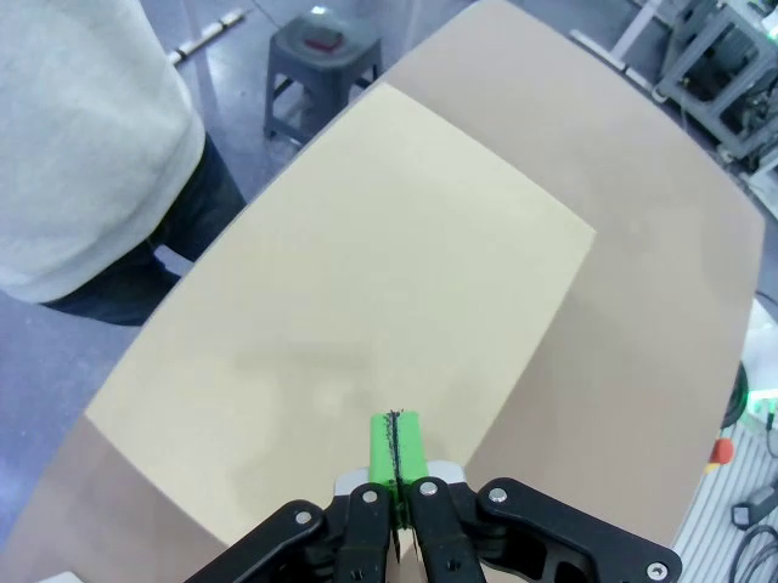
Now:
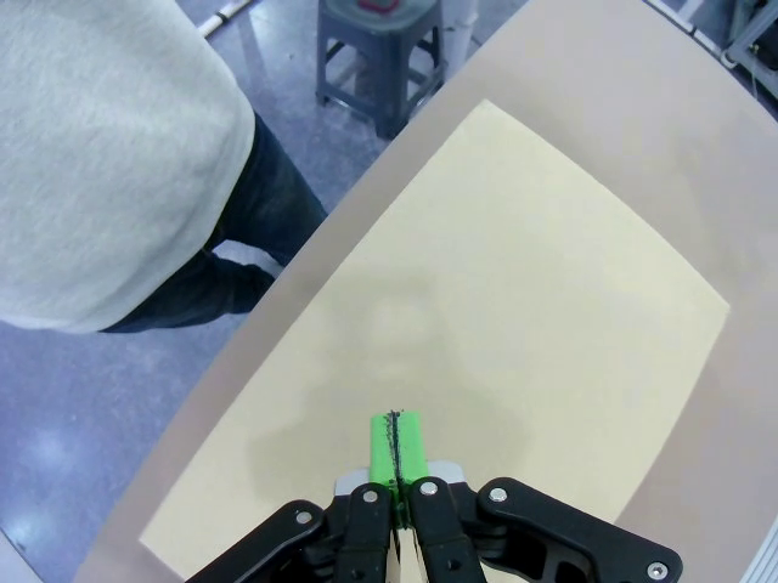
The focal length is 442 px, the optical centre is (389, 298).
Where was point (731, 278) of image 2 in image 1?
[623, 245]
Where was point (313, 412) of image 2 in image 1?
[240, 291]
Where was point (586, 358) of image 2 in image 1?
[460, 258]
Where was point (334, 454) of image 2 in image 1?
[255, 324]
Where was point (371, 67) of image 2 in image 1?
[315, 105]
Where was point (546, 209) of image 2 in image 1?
[425, 153]
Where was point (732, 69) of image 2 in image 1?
[663, 103]
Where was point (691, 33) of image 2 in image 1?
[622, 71]
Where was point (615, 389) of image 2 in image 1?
[488, 284]
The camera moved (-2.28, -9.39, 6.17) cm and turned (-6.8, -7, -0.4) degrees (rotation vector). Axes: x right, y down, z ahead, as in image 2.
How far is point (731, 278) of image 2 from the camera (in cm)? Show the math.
Match in image 1: (623, 245)
Lens distortion: too large to triangulate
Estimated depth: about 36.2 cm
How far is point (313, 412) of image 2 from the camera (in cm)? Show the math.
Match in image 1: (240, 291)
Lens distortion: small
With the camera's turn undone = (240, 291) rotated by (6.8, 7, 0.4) degrees = (297, 238)
Disparity in y = 238 - 412 = -174 px
Pixels from centre = 238 - 298 = -60 px
Depth = (focal length * move down - pixels from centre * move ahead) / disparity = (442 * (-9.39) - (-60) * 6.17) / (-174) = (-4150.38 - (-370.2)) / (-174) = -3780.18 / (-174) = 21.7 cm
